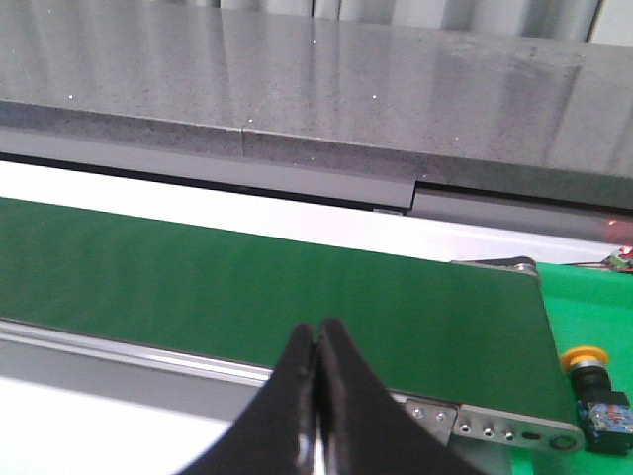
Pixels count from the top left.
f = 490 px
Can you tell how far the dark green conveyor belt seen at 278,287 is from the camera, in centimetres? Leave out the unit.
40.6
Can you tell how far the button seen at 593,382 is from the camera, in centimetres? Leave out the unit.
38.8
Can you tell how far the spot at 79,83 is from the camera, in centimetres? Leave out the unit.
68.0
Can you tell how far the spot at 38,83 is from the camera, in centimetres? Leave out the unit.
67.3
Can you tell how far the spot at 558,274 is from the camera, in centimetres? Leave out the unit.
49.9
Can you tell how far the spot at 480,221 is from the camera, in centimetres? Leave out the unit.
62.0
